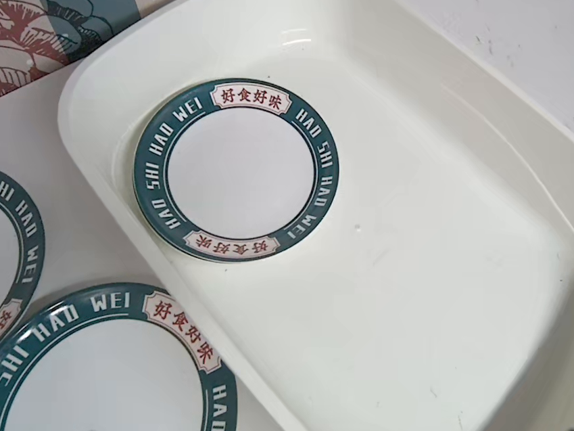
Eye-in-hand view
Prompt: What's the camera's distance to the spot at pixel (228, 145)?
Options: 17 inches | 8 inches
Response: 17 inches

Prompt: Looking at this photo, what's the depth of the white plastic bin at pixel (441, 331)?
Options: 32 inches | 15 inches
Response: 15 inches

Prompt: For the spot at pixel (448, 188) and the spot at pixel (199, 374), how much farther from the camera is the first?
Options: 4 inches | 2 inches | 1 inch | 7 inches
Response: 4 inches

